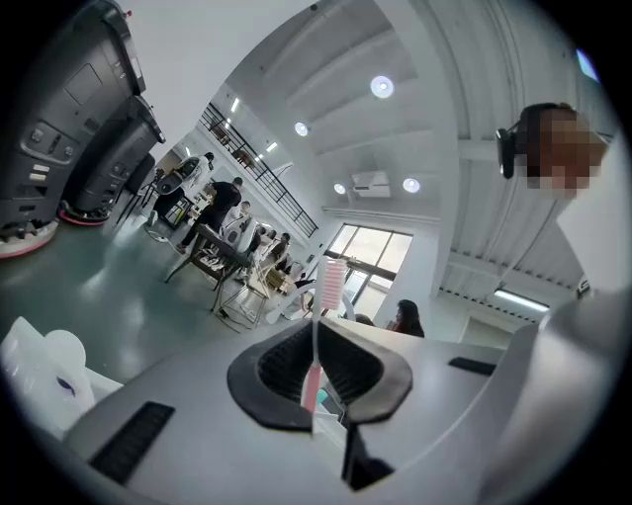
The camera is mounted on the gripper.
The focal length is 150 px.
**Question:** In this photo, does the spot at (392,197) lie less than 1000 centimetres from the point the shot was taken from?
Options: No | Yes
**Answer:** Yes

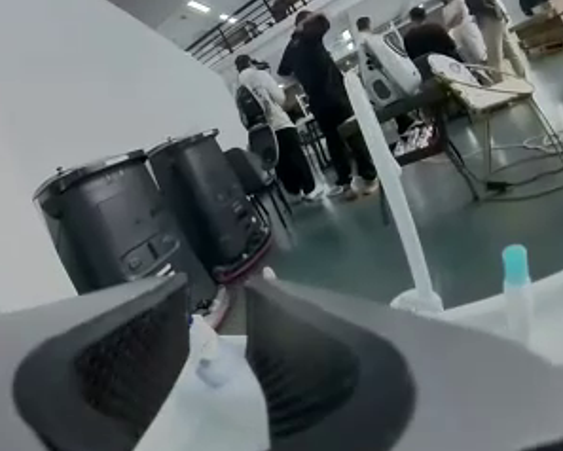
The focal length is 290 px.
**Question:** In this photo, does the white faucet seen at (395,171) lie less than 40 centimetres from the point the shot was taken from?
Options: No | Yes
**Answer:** Yes

